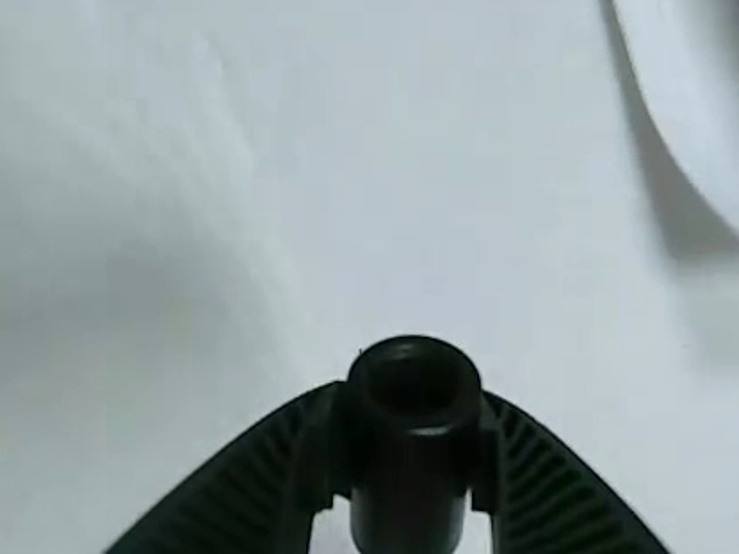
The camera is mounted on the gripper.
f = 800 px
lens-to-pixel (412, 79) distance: 20.5cm
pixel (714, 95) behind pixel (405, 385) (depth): 7.3cm
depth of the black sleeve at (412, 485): 12.1cm
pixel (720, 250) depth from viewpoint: 20.7cm
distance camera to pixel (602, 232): 20.8cm
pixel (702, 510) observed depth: 21.4cm
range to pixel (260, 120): 20.8cm
